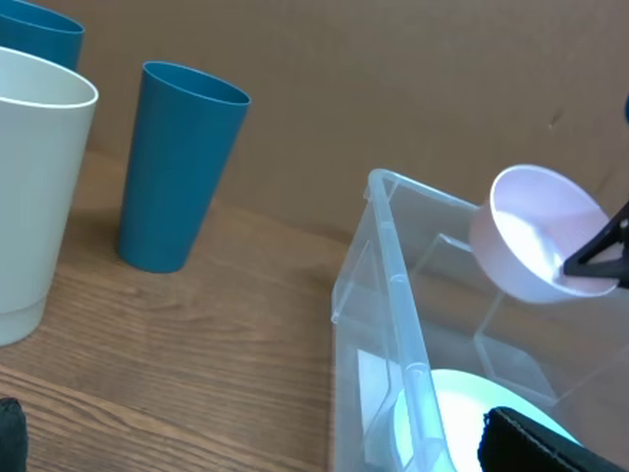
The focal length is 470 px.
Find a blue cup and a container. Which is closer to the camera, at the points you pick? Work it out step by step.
Blue cup: at (193, 106), depth ≈ 33.7 cm
Container: at (601, 358), depth ≈ 44.9 cm
Comparison: 33.7 < 44.9
Answer: blue cup
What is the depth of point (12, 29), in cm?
34.1
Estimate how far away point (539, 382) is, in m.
0.48
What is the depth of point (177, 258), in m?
0.42
